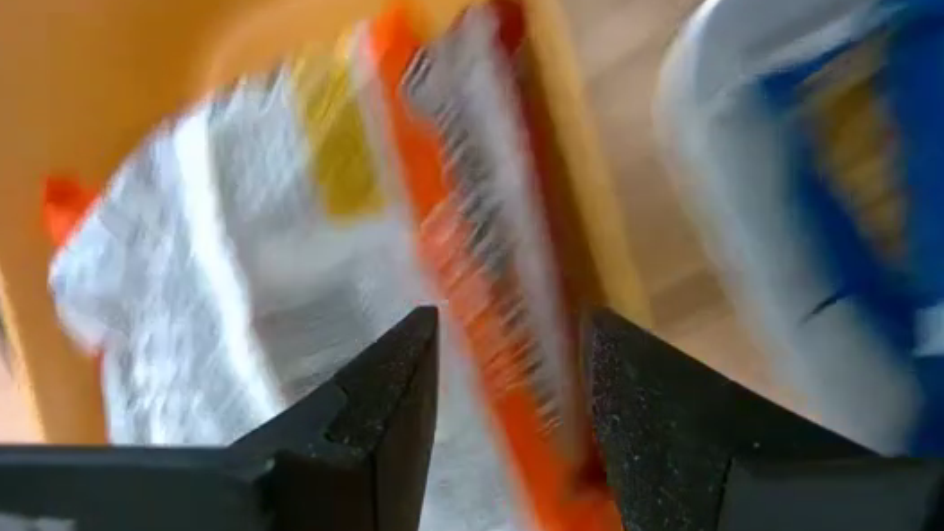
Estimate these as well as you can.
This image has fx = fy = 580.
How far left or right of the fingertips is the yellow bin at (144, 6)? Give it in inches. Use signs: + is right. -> -4.3
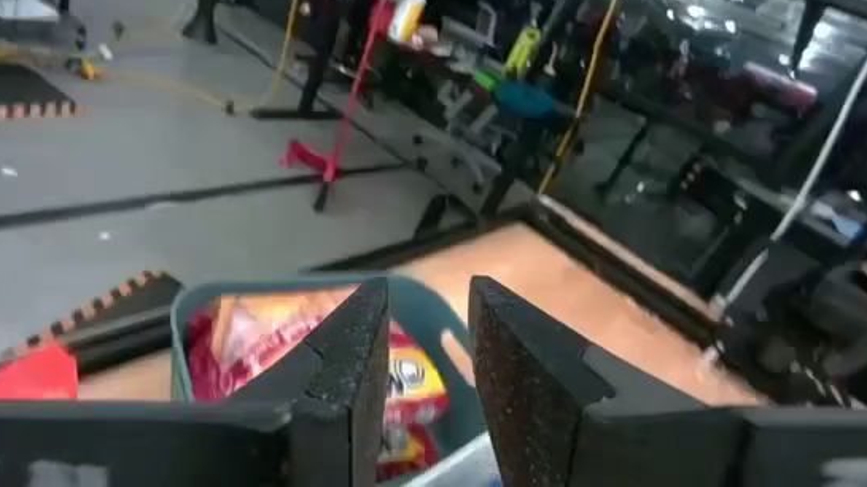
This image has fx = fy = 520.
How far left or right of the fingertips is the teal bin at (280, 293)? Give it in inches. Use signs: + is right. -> -2.9
